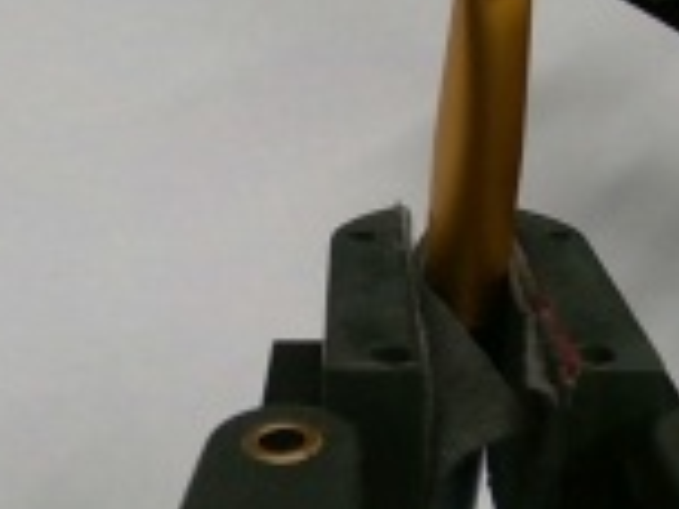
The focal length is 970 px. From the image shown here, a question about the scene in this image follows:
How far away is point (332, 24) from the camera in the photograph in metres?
0.386

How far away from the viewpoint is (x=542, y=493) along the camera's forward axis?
80 mm

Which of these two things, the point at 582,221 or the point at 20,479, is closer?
the point at 20,479

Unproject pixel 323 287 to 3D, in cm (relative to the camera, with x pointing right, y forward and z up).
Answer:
(-0.4, 28.2, -1.0)

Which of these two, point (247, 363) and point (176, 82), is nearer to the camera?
point (247, 363)

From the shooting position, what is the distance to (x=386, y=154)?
0.339m

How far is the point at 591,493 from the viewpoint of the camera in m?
0.079

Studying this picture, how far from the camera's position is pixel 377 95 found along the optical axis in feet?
1.185

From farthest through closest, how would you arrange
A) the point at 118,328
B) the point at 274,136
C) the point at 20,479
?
1. the point at 274,136
2. the point at 118,328
3. the point at 20,479

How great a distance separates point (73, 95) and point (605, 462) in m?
0.259

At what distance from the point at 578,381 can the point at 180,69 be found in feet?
0.907

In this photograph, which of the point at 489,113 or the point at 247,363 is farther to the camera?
the point at 247,363

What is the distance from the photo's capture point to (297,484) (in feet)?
0.220

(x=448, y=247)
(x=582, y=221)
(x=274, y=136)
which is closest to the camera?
(x=448, y=247)

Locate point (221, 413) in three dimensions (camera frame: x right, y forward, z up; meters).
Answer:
(-0.029, 0.241, -0.039)

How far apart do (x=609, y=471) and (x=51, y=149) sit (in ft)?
0.779

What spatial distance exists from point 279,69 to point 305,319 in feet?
0.387

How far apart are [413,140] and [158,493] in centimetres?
17.4

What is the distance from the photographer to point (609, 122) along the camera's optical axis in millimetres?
407

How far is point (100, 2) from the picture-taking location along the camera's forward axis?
1.132 ft

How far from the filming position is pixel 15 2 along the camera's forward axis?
0.329 metres

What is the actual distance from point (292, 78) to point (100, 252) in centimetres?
11.7

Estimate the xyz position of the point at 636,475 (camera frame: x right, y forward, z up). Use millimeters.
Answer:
(23, 74, -17)
